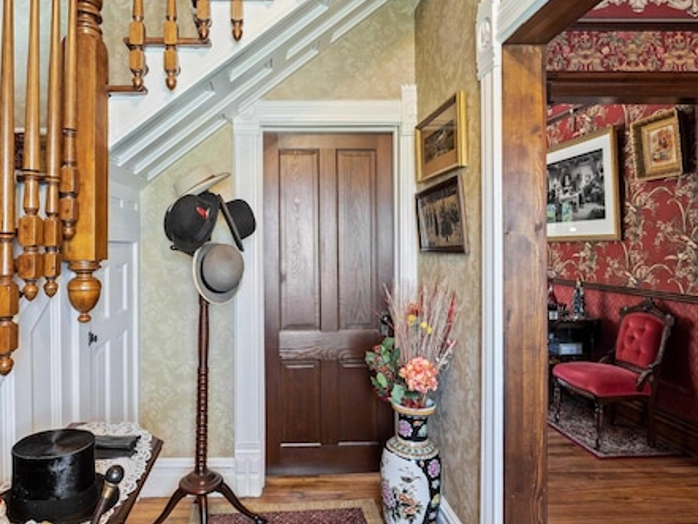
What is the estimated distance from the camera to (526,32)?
1704 millimetres

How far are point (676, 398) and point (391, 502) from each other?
8.02ft

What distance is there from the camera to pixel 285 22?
1.99 m

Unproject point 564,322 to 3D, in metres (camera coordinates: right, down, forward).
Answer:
(1.78, 0.50, 4.26)

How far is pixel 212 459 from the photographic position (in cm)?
279

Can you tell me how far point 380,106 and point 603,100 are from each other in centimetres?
125

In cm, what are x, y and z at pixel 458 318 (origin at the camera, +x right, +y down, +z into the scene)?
(49, 26, 226)

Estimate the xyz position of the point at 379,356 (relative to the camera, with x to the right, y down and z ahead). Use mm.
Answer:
(141, 477, 2453)

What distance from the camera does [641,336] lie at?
3708 millimetres

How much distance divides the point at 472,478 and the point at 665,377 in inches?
94.2

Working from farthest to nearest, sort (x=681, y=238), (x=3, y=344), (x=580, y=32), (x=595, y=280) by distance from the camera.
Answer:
(x=595, y=280) > (x=681, y=238) > (x=580, y=32) > (x=3, y=344)

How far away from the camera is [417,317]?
2.30 metres

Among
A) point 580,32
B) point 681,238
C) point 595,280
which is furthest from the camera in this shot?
point 595,280

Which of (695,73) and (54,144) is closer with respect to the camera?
(54,144)

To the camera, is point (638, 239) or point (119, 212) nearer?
point (119, 212)

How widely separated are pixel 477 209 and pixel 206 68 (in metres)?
1.22

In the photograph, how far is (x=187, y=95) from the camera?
75.1 inches

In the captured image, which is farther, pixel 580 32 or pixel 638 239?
pixel 638 239

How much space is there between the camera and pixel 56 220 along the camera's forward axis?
1075 millimetres

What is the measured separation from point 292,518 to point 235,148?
6.71 ft

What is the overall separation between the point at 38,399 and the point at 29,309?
34 centimetres

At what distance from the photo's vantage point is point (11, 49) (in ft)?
3.18

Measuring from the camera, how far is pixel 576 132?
4.73 m
